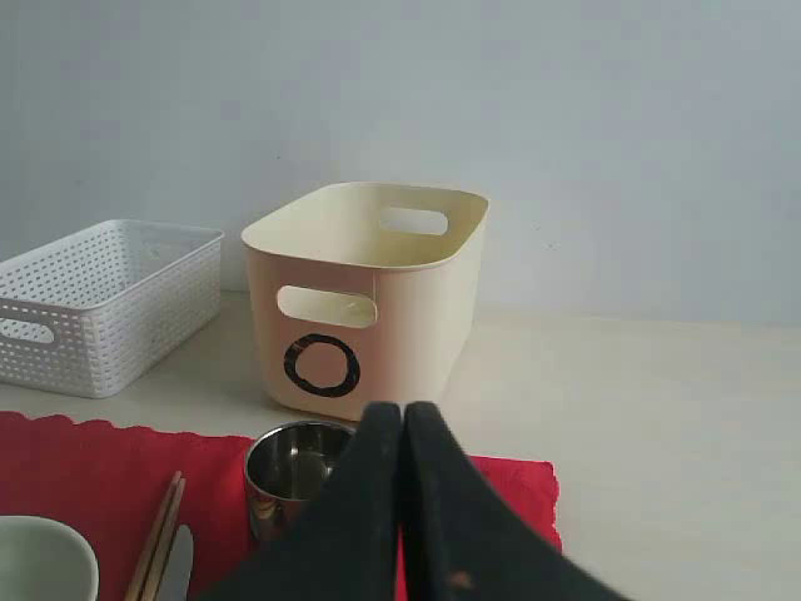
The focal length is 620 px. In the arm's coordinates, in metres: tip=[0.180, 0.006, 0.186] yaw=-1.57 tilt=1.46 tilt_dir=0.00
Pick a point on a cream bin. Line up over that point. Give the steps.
Cream bin: at (364, 293)
Spot straight below the gripper: below the picture
Gap right in the picture ≈ -0.022 m
Gap up in the picture ≈ 0.300 m
Picture right, in the arm's axes = (cos(yaw), sin(yaw)) = (cos(-1.57), sin(-1.57)) = (0.001, -1.000)
Picture up, in the arm's axes = (-sin(yaw), cos(yaw)) = (1.000, 0.001)
Move = gap right * picture right + gap up * picture up = -0.022 * (0.001, -1.000) + 0.300 * (1.000, 0.001) = (0.300, 0.022) m
New position = tip + move = (0.180, 0.006) + (0.300, 0.022) = (0.480, 0.028) m
Length of the move = sqrt(0.300^2 + 0.022^2) = 0.301 m
Lined up before the move (within 0.02 m)? 0.301 >= 0.02, so no
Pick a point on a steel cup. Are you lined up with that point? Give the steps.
Steel cup: at (290, 475)
Spot straight below the gripper: below the picture
Gap right in the picture ≈ -0.061 m
Gap up in the picture ≈ 0.179 m
Picture right, in the arm's axes = (cos(yaw), sin(yaw)) = (cos(-1.57), sin(-1.57)) = (0.001, -1.000)
Picture up, in the arm's axes = (-sin(yaw), cos(yaw)) = (1.000, 0.001)
Move = gap right * picture right + gap up * picture up = -0.061 * (0.001, -1.000) + 0.179 * (1.000, 0.001) = (0.179, 0.061) m
New position = tip + move = (0.180, 0.006) + (0.179, 0.061) = (0.359, 0.067) m
Length of the move = sqrt(0.179^2 + 0.061^2) = 0.189 m
Lined up (within 0.02 m)? 0.189 >= 0.02, so no
